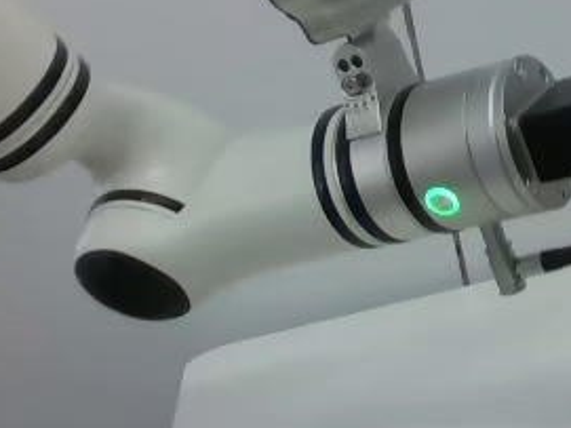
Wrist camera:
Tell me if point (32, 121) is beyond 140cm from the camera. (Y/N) N.
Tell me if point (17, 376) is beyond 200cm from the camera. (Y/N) N.
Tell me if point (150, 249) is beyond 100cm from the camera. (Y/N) N.
